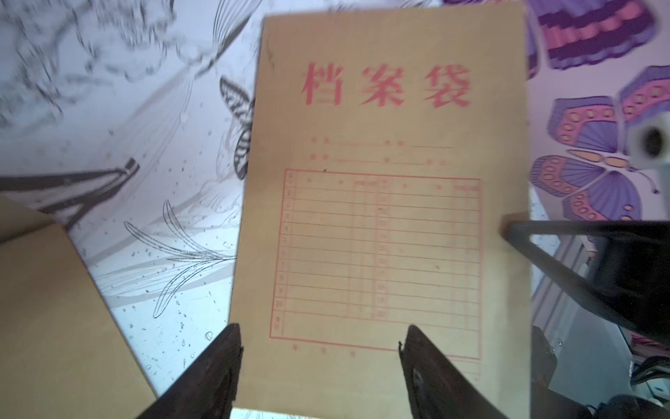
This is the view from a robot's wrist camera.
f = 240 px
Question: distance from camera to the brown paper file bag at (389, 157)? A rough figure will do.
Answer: 21 centimetres

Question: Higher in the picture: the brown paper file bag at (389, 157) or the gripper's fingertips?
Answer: the brown paper file bag at (389, 157)

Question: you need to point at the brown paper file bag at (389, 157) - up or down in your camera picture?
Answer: up

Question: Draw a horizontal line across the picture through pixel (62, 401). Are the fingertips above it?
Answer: yes

